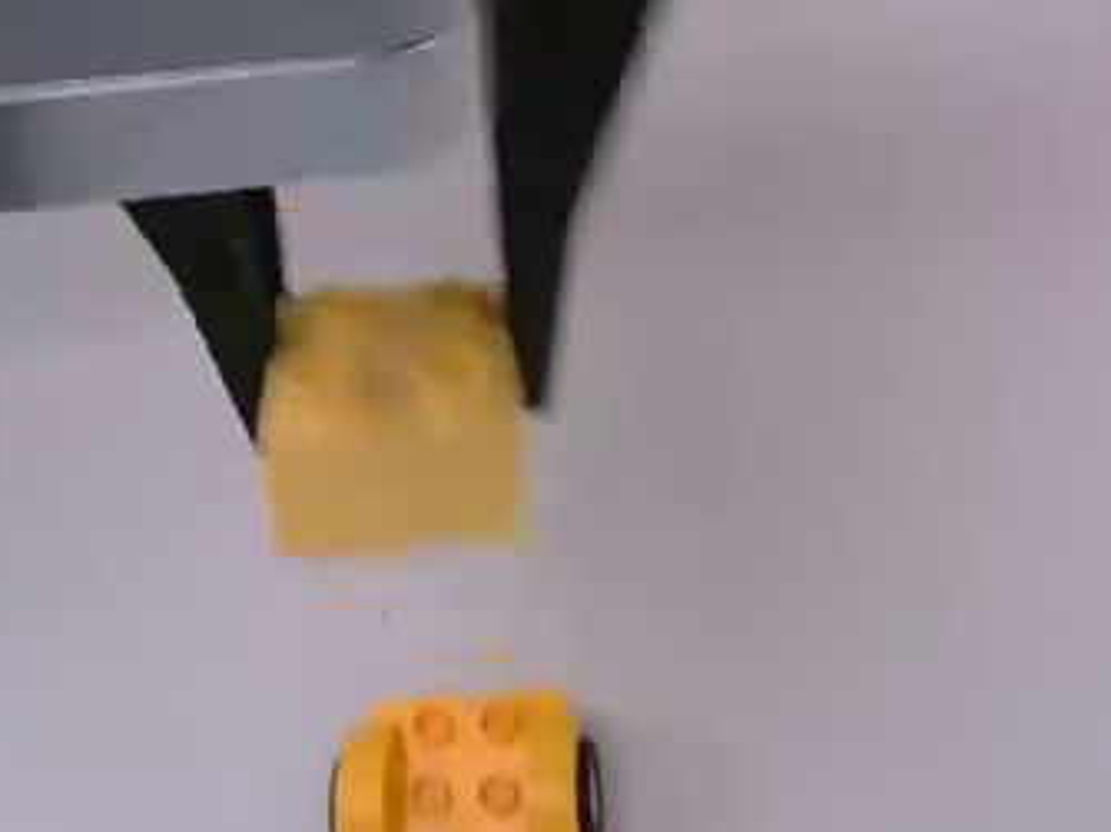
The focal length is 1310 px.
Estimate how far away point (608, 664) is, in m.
0.331
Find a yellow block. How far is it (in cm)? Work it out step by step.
Location: (392, 389)
Opposite edges: (261, 429), (522, 404)
Apparent size = √((522 − 261)² + (429 − 404)²) = 262 px
Physical size ≈ 3.3 cm
Depth = focal length × physical size ÷ apparent size = 1310 × 3.3 ÷ 262 = 16.5 cm
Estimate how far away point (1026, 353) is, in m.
0.359
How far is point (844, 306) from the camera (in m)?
0.375
